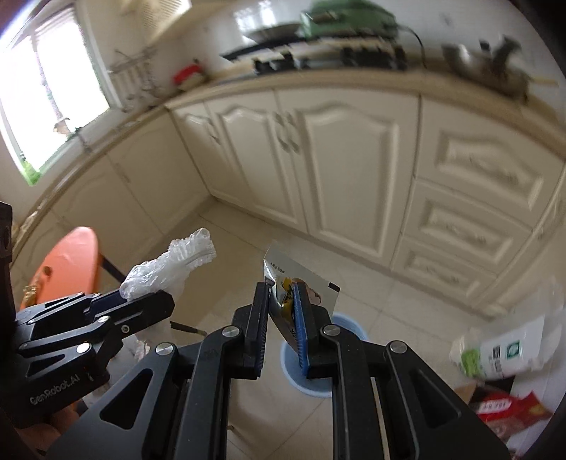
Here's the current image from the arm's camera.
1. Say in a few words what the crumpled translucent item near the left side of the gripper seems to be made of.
Thin clear plastic
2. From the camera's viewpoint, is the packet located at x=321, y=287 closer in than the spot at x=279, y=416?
yes
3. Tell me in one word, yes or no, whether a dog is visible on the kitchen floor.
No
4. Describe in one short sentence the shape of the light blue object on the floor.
The light blue object on the floor is round.
